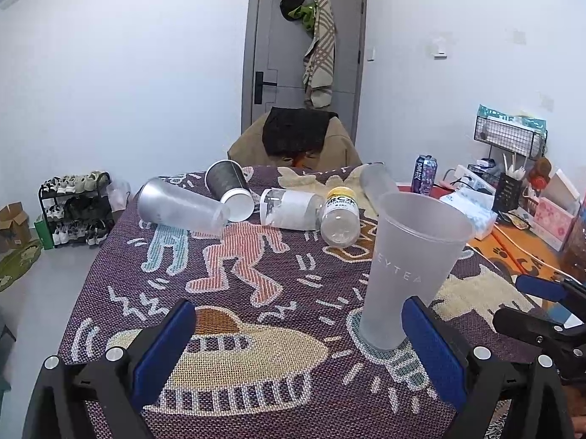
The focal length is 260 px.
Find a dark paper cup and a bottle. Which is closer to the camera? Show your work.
Dark paper cup: pixel (226, 182), depth ~ 46.2 cm
Bottle: pixel (340, 224), depth ~ 39.4 cm
Comparison: 39.4 < 46.2
Answer: bottle
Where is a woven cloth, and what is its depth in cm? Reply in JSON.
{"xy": [275, 399], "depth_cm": 19.1}
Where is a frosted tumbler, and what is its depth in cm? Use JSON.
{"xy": [420, 266], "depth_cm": 17.4}
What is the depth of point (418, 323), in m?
0.094
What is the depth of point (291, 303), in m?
0.301
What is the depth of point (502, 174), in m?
0.632
